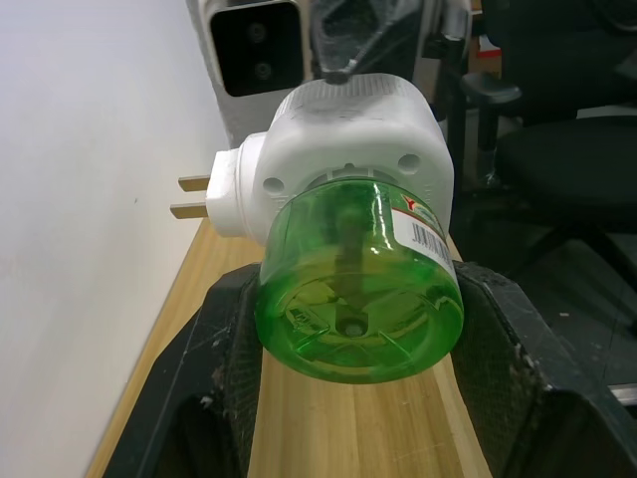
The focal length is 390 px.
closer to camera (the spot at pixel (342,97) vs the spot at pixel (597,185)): spot at pixel (342,97)
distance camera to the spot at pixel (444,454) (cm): 22.3
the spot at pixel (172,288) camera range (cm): 39.9
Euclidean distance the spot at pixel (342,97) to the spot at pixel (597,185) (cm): 95.7
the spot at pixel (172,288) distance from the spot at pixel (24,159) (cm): 18.8
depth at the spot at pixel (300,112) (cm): 10.0
